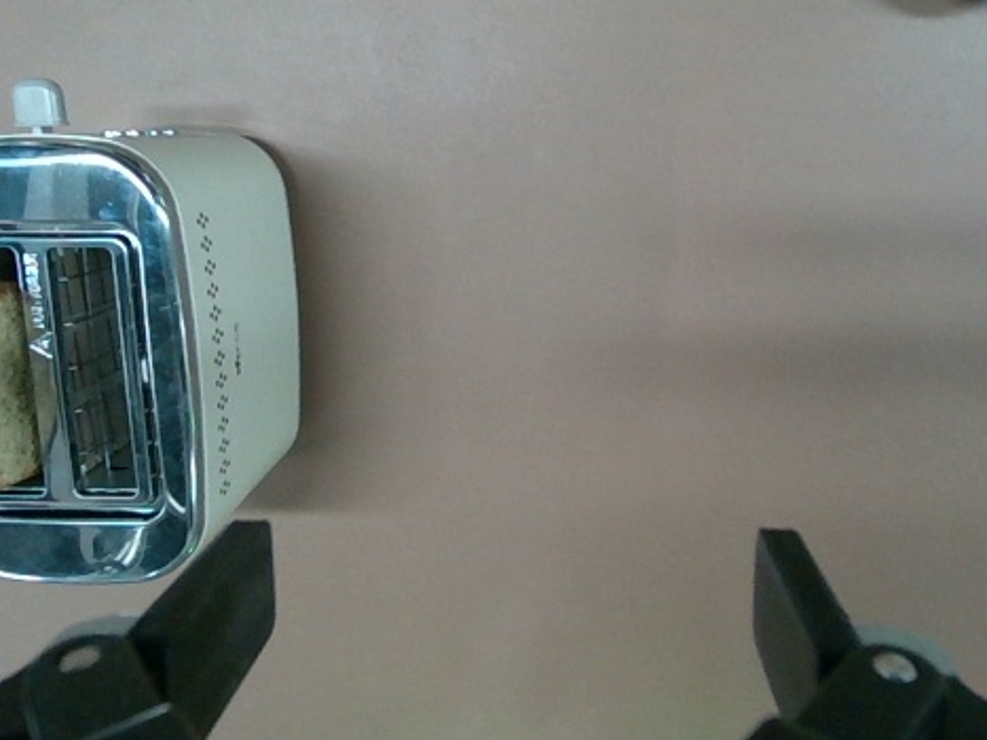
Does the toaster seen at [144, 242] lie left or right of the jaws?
Left for the toaster seen at [144, 242].
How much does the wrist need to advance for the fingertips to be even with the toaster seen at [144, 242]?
About 263 millimeters along the axis.
